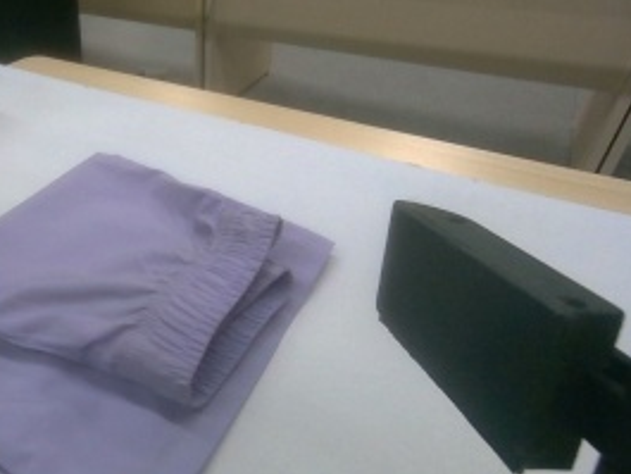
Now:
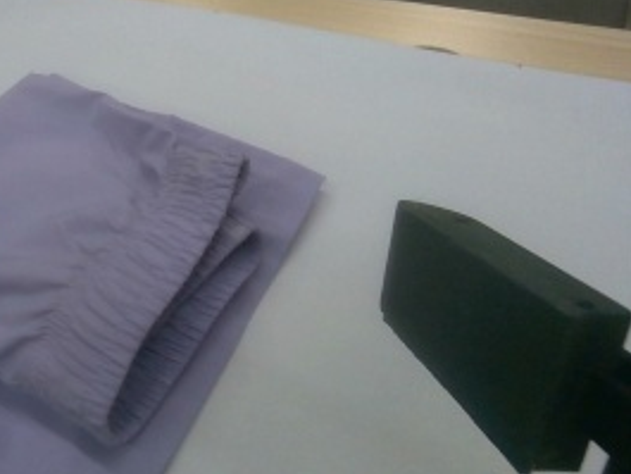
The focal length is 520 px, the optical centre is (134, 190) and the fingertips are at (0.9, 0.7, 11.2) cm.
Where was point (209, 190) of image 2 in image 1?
[254, 239]
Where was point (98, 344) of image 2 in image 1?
[184, 329]
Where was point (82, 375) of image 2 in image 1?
[171, 350]
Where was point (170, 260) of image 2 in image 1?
[229, 283]
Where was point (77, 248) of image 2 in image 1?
[153, 273]
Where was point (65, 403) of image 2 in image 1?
[157, 371]
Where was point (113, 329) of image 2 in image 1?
[194, 320]
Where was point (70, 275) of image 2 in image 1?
[157, 286]
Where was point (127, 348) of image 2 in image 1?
[205, 333]
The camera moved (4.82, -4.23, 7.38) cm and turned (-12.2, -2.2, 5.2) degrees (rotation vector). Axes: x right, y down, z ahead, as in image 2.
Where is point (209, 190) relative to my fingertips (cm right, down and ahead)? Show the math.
Same point in image 1: (254, 239)
Lens distortion: small
Corrected for the turn = (254, 239) rotated by (12.2, 2.2, -5.2) degrees = (275, 116)
Shift in y = 116 − 190 = -74 px
Pixels from centre = 116 − 190 = -74 px
Depth = (focal length × move down − pixels from centre × move ahead) / shift = (520 × (-4.23) − (-74) × 7.38) / (-74) = (-2199.6 − (-546.12)) / (-74) = -1653.48 / (-74) = 22.3 cm
Right of the camera = (x − centre x) × depth / focal length = (209 − 134) × 22.3 / 520 = 3.2 cm
Down from the camera = (y − centre y) × depth / focal length = (190 − 190) × 22.3 / 520 = 0.0 cm
From the fingertips = (right, down, depth) − fingertips = (3.2, 0.0, 22.3) − (0.9, 0.7, 11.2) = (2.3, -0.7, 11.1) cm
Between the fingers? no
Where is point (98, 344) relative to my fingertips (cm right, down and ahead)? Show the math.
Same point in image 1: (184, 329)
Lens distortion: small
Corrected for the turn = (184, 329) rotated by (12.2, 2.2, -5.2) degrees = (209, 210)
Shift in y = 210 − 344 = -134 px
Pixels from centre = 210 − 190 = 20 px
Depth = (focal length × move down − pixels from centre × move ahead) / shift = (520 × (-4.23) − 20 × 7.38) / (-134) = (-2199.6 − 147.6) / (-134) = -2347.2 / (-134) = 17.5 cm
Right of the camera = (x − centre x) × depth / focal length = (98 − 134) × 17.5 / 520 = -1.2 cm
Down from the camera = (y − centre y) × depth / focal length = (344 − 190) × 17.5 / 520 = 5.2 cm
From the fingertips = (right, down, depth) − fingertips = (-1.2, 5.2, 17.5) − (0.9, 0.7, 11.2) = (-2.1, 4.5, 6.3) cm
Between the fingers? no
